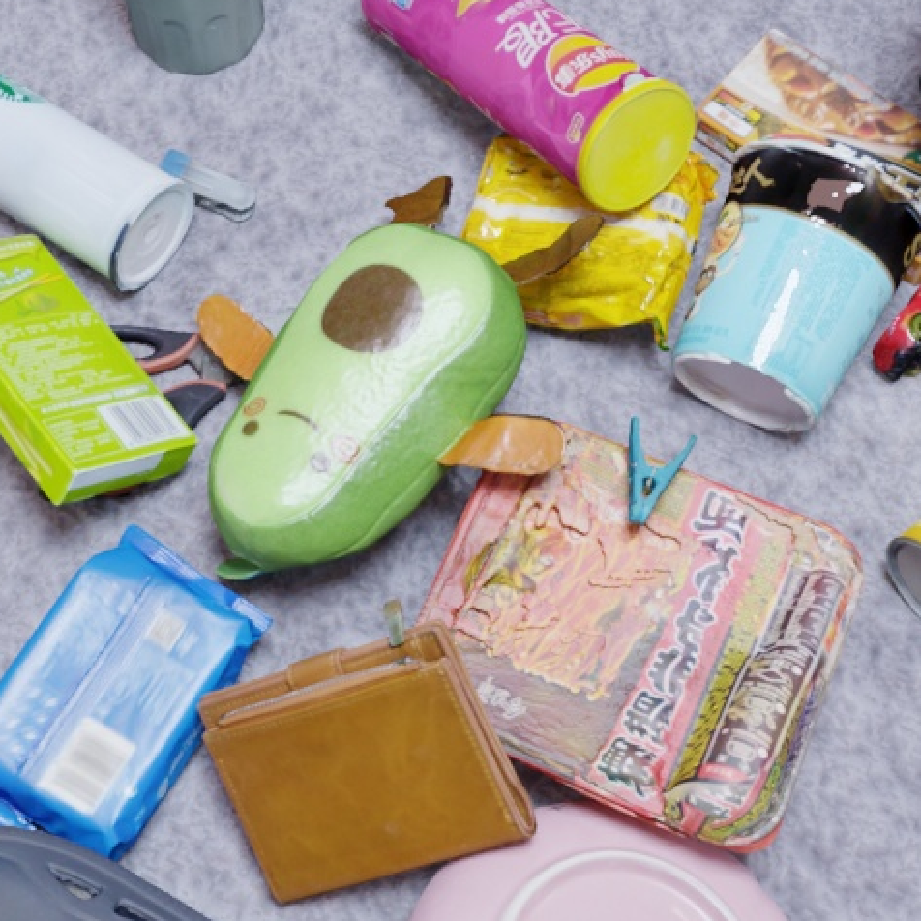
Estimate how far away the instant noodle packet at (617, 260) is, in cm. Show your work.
Edges: (468, 213), (695, 254)
True span ≈ 12.2 cm
Span in pixels = √((695 - 468)² + (254 - 213)²) = 231 px
Focal length ≈ 1780 px
Distance from the camera = focal length · true span / span in pixels = 1780 · 12.2 / 231 = 94.0 cm
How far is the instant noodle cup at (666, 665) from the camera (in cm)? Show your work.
Edges: (442, 558), (817, 705)
True span ≈ 19.0 cm
Span in pixels = √((817 - 442)² + (705 - 558)²) = 403 px
Distance from the camera = focal length · true span / span in pixels = 1780 · 19.0 / 403 = 83.9 cm
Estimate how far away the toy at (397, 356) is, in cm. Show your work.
Edges: (219, 575), (599, 215)
True span ≈ 25.7 cm
Span in pixels = √((599 - 219)² + (575 - 215)²) = 523 px
Distance from the camera = focal length · true span / span in pixels = 1780 · 25.7 / 523 = 87.5 cm
